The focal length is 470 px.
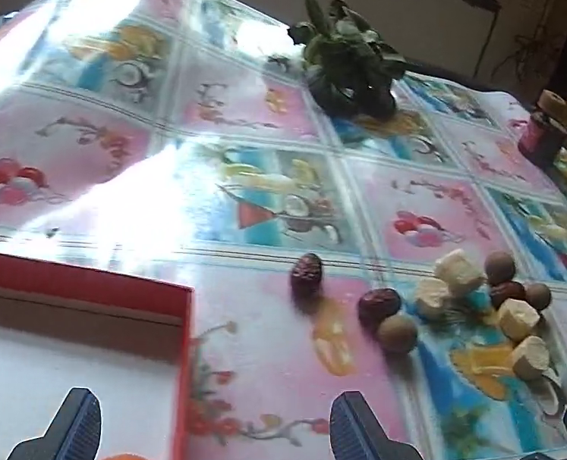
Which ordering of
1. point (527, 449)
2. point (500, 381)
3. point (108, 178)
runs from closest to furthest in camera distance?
point (527, 449)
point (500, 381)
point (108, 178)

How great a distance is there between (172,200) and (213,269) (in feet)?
0.230

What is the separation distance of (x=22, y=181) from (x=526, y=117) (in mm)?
698

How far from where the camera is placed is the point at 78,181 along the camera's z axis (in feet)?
1.001

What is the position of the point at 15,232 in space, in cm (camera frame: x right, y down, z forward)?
(-16.6, -0.2, 25.8)

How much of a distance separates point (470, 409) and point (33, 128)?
34.9cm

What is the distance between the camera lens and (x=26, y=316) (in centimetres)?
20.7

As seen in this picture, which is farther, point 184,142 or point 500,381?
point 184,142

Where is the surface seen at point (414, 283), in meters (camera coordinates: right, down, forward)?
(0.088, 0.034, 0.305)

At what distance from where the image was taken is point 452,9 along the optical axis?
1311 mm

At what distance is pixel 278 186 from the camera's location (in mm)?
350

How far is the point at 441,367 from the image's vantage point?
25.6 cm

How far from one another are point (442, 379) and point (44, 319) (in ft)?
0.723

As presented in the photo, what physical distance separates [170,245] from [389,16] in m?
1.279

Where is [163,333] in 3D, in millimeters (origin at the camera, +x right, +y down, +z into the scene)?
(-60, 51, 225)

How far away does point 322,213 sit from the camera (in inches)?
13.30

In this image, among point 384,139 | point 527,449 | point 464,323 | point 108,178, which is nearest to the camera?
point 527,449

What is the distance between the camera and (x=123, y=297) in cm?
21.8

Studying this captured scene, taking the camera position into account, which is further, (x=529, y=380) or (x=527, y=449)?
(x=529, y=380)

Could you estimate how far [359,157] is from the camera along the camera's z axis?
0.418 metres

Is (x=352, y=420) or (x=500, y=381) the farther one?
(x=500, y=381)

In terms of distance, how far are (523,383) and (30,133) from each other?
38.2 cm

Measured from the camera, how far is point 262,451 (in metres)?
0.193
